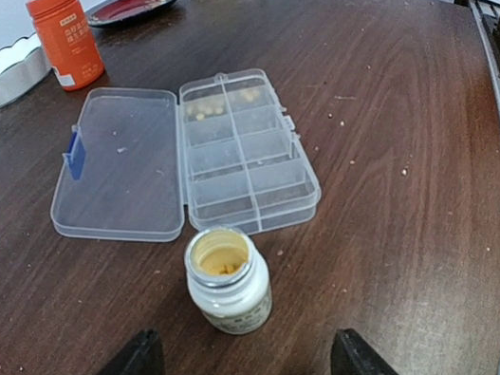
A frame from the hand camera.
Q1. If this photo were rotated a quarter turn anticlockwise, which part would the orange bottle at [56, 10] end up in, bottom or top?
A: top
B: bottom
A1. B: bottom

Q2. Is nudging the orange bottle at [56, 10] to the left in the camera frame the way to close the gap between it and the gripper?
A: yes
B: no
A2. B: no

